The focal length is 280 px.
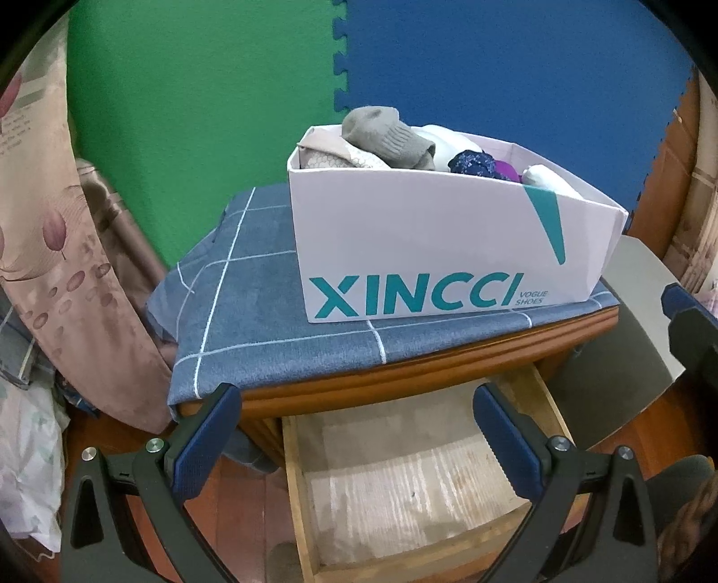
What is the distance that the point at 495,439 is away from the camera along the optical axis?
0.278 feet

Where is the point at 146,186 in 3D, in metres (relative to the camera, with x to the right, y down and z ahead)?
(-0.479, -0.266, 0.447)

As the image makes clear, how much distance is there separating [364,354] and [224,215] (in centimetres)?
39.0

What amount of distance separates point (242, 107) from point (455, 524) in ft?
2.50

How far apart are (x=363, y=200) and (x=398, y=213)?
22 millimetres

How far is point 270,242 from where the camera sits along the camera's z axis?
30.2cm

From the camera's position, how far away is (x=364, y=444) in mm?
356

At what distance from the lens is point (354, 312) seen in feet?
0.68

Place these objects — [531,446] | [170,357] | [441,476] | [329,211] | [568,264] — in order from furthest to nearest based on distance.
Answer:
[170,357] → [441,476] → [568,264] → [329,211] → [531,446]

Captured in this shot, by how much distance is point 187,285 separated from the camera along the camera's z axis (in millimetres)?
437

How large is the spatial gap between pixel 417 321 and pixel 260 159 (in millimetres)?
463

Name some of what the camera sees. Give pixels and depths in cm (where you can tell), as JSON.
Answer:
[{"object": "white XINCCI shoe box", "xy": [426, 251], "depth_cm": 17.5}, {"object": "floral curtain", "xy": [67, 247]}, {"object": "blue checked cloth", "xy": [251, 314], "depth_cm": 21.8}, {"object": "wooden drawer", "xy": [404, 493], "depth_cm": 30.2}]

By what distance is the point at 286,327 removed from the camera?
0.21m

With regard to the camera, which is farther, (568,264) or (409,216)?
(568,264)

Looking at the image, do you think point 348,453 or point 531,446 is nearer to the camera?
point 531,446

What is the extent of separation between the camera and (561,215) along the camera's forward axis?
15.5 centimetres

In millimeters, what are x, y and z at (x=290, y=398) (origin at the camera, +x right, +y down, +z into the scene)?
(-47, 65, 180)

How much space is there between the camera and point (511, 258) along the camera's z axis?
182mm
